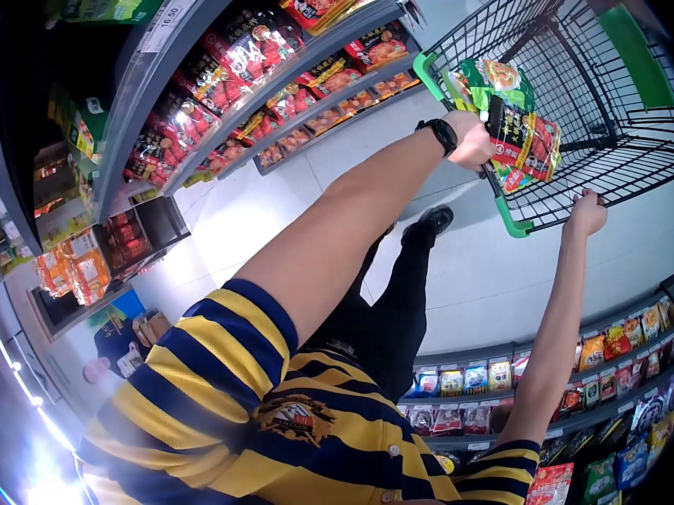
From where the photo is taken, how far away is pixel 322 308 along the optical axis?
0.19 m

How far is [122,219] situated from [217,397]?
2062 mm

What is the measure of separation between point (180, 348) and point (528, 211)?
0.57m

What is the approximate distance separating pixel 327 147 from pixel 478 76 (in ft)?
2.76

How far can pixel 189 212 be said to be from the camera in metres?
1.80

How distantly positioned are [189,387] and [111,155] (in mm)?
536

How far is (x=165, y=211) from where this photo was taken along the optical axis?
6.100 feet

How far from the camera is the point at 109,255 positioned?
137.5 cm

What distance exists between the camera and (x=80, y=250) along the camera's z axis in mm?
1177

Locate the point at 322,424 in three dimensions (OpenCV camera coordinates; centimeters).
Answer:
(-0.9, 14.1, 17.9)

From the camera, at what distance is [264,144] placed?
2.940 ft

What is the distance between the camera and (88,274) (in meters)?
1.17

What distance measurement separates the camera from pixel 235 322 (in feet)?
0.46

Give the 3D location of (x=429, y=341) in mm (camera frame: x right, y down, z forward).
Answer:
(508, 483, 1294)

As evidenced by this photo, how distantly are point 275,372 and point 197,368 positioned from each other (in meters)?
0.05

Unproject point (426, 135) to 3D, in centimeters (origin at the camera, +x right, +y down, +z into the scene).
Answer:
(12.4, -15.8, 31.5)

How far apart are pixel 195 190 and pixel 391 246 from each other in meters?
1.41

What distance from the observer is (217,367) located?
4.90 inches
